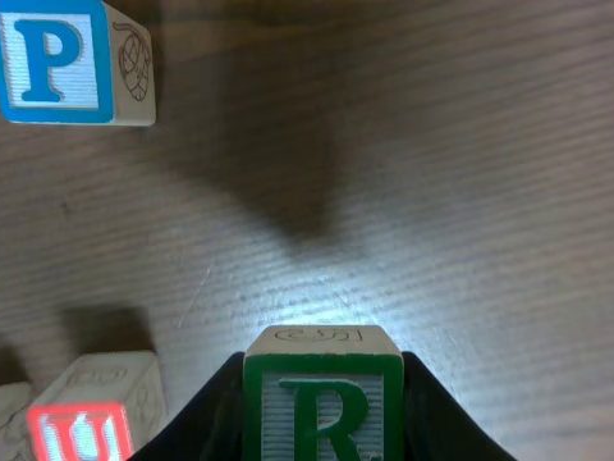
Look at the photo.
Distance between pixel column 132, row 279 and pixel column 55, row 135 please
A) 46.5 cm
B) 22.8 cm
C) 11.1 cm
D) 5.4 cm
D) 5.4 cm
Along the viewing direction, how far away is pixel column 453, row 105?
A) 27.8 cm
B) 13.4 cm
C) 57.6 cm
D) 6.5 cm
B) 13.4 cm
How far do you reckon pixel column 608, row 411 is from pixel column 244, row 40?
A) 19.4 cm
B) 11.2 cm
C) 33.4 cm
A) 19.4 cm
dist pixel column 453, row 105 to pixel column 392, row 80?
A) 0.5 cm
B) 0.2 cm
C) 2.2 cm
D) 1.0 cm
C) 2.2 cm
Am I right that pixel column 55, row 135 is closer to the camera than pixel column 608, row 411, or not?
A) Yes
B) No
A) Yes
I want to know how far pixel column 244, row 40 is from the camera.
A) 41.9 cm
B) 23.3 cm
C) 75.2 cm
D) 13.0 cm
D) 13.0 cm
